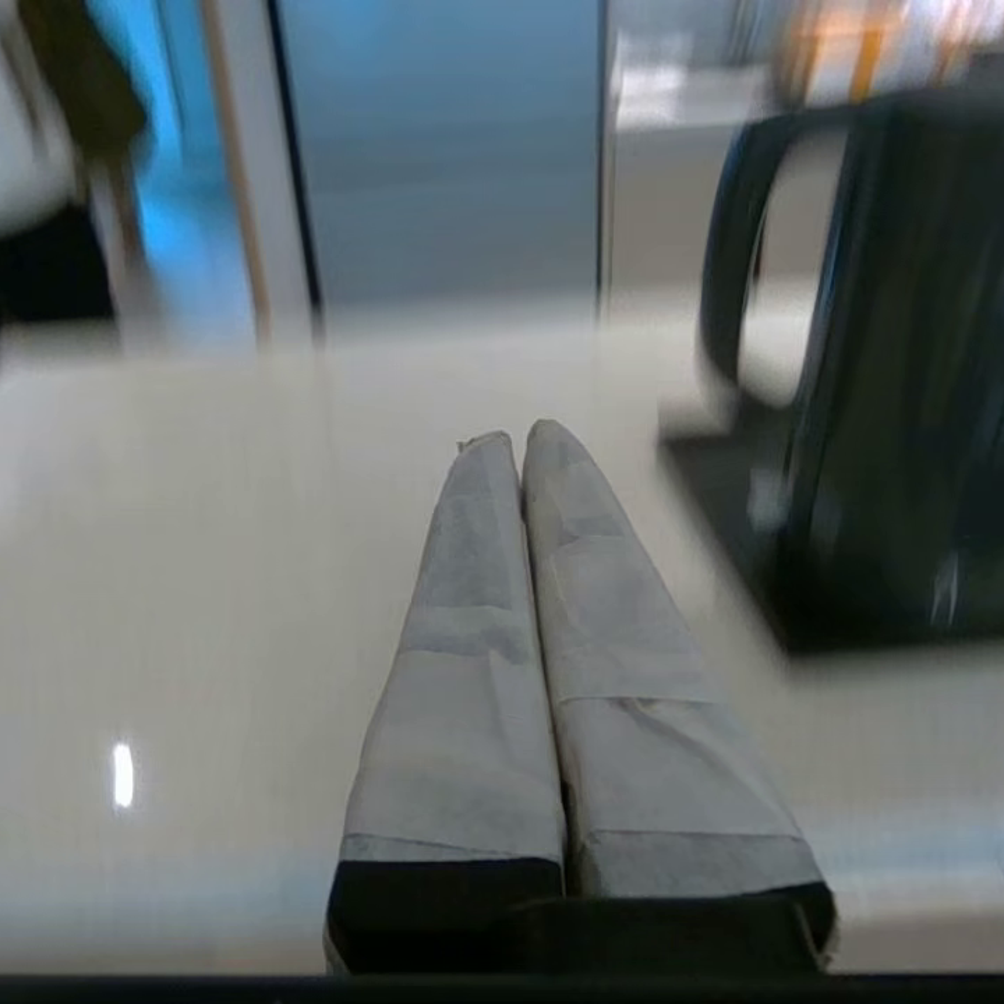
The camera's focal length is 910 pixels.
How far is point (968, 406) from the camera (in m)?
0.380
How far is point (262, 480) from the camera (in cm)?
62.8
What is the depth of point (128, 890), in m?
0.360
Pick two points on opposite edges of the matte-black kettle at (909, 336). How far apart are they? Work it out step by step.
Physical span ≈ 24.0 cm
Endpoints: (816, 598), (1000, 84)
Span in pixels = sqrt((1000 - 816)^2 + (598 - 84)^2) = 546 px
